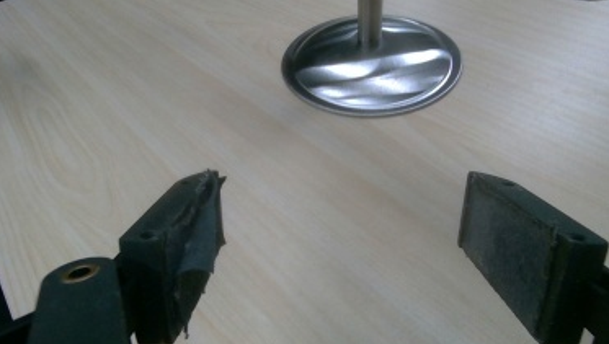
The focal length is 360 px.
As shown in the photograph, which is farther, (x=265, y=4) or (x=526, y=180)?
(x=265, y=4)

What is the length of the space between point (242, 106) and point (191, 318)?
0.161m

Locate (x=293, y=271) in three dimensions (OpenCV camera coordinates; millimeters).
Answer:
(-6, 52, 188)

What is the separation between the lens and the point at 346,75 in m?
0.282

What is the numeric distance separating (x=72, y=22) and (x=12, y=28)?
7.3cm

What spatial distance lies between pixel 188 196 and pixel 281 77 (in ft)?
0.758

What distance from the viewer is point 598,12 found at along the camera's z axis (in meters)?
0.316

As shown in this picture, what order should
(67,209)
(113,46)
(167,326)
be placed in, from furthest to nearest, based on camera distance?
(113,46) > (67,209) > (167,326)

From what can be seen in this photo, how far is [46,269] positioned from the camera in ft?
0.668

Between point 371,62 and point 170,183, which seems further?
point 371,62

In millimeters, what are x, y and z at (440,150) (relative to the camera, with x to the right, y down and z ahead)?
(88, -14, 230)

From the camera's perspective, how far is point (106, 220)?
8.72 inches

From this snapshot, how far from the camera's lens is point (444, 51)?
29.0cm

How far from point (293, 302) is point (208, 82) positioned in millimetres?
205

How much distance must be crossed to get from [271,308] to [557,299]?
134 mm

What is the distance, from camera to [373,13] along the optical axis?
28.4 centimetres

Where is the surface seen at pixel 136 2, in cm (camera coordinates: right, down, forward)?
(-20.2, -20.5, 42.4)

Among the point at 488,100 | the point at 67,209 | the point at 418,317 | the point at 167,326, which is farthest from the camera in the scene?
the point at 488,100

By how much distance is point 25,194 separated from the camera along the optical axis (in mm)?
242

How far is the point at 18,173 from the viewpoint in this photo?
25.6 cm

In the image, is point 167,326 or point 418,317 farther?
point 418,317

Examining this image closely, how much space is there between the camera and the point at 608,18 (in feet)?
1.012

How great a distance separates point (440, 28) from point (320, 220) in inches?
9.05
